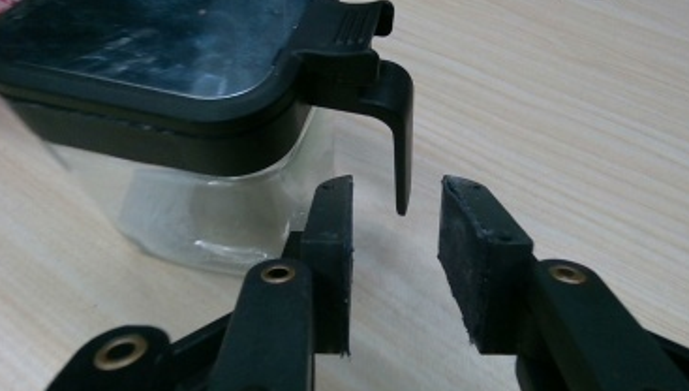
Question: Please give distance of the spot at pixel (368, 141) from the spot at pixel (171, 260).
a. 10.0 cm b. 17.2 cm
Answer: a

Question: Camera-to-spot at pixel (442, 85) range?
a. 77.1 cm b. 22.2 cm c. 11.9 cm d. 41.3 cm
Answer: b

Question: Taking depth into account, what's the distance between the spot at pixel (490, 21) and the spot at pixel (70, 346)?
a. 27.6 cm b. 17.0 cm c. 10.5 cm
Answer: a

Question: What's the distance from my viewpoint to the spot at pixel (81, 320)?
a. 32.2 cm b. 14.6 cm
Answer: b

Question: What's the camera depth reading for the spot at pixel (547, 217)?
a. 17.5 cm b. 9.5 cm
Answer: a

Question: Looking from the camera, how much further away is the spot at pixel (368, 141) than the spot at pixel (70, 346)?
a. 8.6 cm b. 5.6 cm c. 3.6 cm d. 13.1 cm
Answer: b

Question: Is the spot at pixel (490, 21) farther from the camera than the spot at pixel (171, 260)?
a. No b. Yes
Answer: b

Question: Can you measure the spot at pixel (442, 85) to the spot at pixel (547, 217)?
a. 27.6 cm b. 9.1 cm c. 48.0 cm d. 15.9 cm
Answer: b

